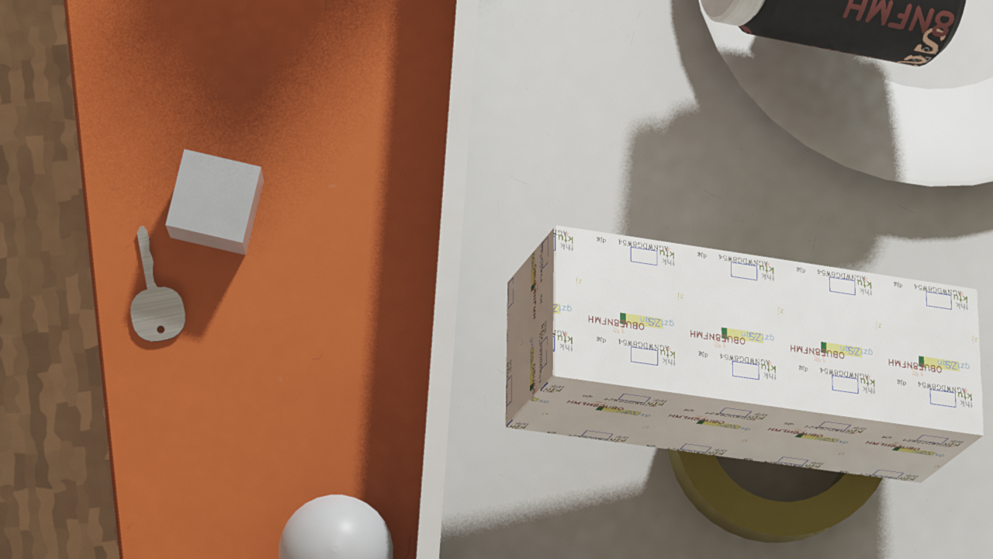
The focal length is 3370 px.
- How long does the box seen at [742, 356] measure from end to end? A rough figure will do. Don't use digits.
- twenty-three centimetres
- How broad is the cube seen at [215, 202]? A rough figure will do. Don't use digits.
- four centimetres
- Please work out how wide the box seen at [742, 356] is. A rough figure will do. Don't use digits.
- ten centimetres
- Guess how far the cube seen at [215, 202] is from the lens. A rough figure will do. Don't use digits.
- one hundred sixty-eight centimetres
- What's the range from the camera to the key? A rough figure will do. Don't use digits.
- one hundred seventy-one centimetres
